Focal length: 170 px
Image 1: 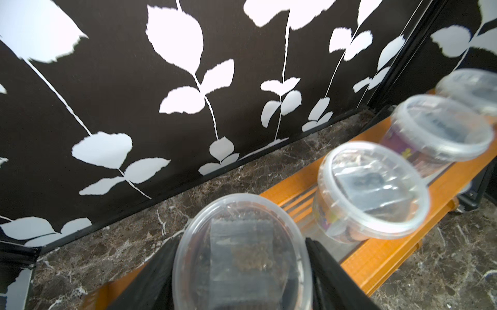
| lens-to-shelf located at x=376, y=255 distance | 15.2 centimetres |
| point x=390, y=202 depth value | 11.5 centimetres |
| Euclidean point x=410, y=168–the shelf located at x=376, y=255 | 7.7 centimetres |
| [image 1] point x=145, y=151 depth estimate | 39.4 centimetres |
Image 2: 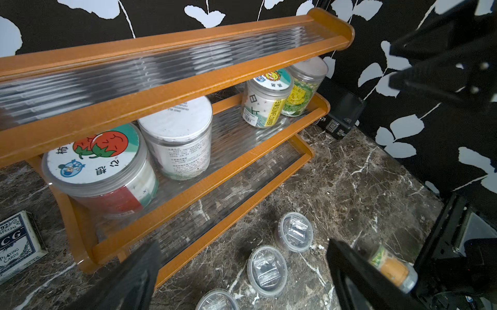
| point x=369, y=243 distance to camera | 42.2 centimetres |
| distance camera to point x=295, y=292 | 34.1 centimetres |
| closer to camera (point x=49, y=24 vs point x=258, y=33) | point x=258, y=33 |
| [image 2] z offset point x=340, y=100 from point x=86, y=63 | 46.7 centimetres |
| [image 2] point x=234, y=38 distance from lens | 24.8 centimetres |
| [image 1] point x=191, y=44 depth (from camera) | 28.9 centimetres |
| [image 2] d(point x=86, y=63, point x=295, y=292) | 45.8 centimetres |
